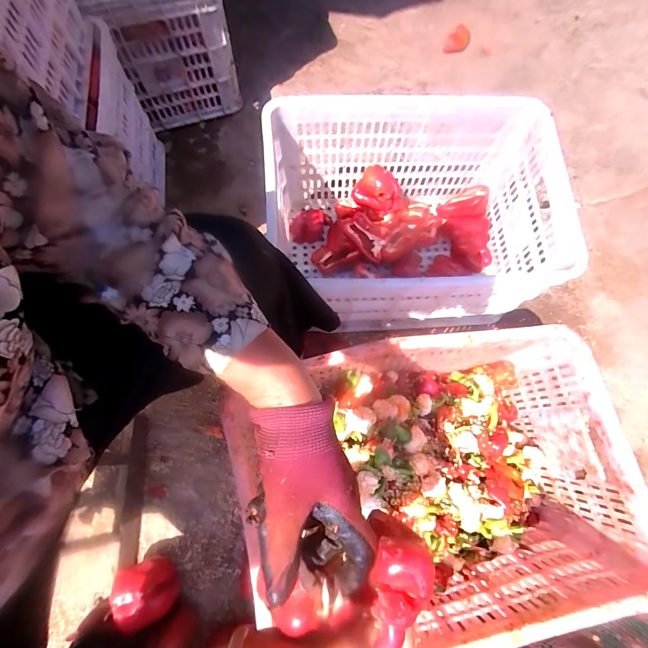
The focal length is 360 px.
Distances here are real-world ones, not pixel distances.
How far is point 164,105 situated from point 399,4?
113.8 centimetres

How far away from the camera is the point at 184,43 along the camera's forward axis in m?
0.949

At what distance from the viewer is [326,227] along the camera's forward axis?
911mm

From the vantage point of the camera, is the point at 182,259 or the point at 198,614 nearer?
the point at 182,259

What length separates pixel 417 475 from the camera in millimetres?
528

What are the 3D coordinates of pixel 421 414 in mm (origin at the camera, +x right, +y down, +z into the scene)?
(168, 154, 604)

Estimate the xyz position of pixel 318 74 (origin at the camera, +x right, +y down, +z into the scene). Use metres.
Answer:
(-0.011, -0.850, 1.286)

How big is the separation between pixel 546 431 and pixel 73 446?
668mm

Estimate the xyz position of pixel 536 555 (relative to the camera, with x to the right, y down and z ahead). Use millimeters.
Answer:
(348, 379, 559)

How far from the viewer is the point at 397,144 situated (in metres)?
0.789

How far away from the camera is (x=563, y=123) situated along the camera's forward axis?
111.5cm

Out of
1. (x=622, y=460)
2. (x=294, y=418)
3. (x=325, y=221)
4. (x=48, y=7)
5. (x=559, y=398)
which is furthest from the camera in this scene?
(x=325, y=221)

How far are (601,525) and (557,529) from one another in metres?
0.129

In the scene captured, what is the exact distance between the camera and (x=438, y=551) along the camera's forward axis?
1.705ft

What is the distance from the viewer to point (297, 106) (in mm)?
704

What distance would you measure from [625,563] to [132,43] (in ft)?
4.473

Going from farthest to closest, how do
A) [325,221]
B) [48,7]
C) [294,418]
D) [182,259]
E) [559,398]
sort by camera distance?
1. [325,221]
2. [48,7]
3. [559,398]
4. [182,259]
5. [294,418]

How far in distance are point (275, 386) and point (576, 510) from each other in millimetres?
614

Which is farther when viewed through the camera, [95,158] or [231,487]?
[231,487]

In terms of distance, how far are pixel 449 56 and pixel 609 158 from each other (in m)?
0.664

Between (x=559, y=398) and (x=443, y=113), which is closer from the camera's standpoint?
(x=559, y=398)

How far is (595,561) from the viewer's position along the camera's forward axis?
503mm

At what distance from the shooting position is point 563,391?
1.789 feet
